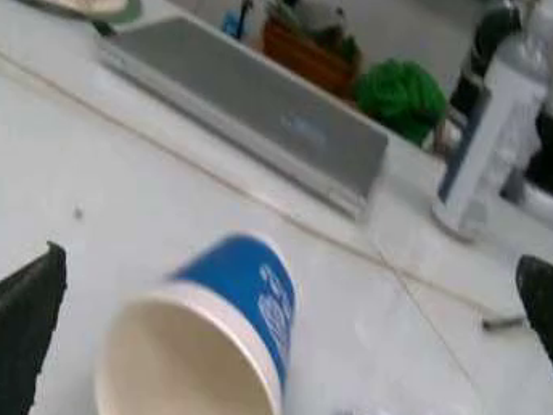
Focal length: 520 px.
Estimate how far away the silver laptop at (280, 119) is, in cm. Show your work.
Real size ≈ 29.7 cm
Opposite edges: (136, 31), (376, 178)
Apparent size = sqrt((376 - 136)^2 + (178 - 31)^2) = 281 px
Distance from the camera = focal length * real size / apparent size = 520 * 29.7 / 281 = 55.0 cm
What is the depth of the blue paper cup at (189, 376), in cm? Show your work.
Real size ≈ 8.3 cm
Opposite edges: (97, 368), (283, 385)
Apparent size = sqrt((283 - 97)^2 + (385 - 368)^2) = 187 px
Distance from the camera = focal length * real size / apparent size = 520 * 8.3 / 187 = 23.1 cm
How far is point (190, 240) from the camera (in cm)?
39.9
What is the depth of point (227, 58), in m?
0.641
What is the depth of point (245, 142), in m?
0.518
